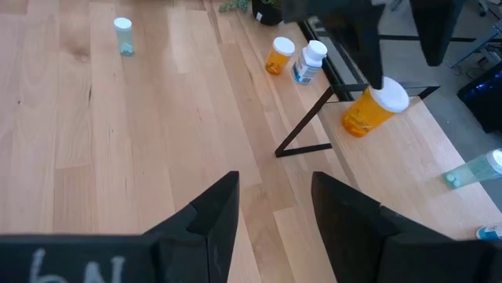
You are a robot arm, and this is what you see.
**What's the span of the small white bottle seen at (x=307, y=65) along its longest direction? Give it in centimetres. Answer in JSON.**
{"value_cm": 9.3}

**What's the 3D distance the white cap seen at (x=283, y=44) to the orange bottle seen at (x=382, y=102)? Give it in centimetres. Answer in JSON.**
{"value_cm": 29.0}

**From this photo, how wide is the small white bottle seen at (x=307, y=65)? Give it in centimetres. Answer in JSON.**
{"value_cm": 5.0}

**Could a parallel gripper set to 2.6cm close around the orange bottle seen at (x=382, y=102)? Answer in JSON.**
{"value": false}

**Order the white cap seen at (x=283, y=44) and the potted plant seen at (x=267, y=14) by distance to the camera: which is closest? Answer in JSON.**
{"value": "white cap"}

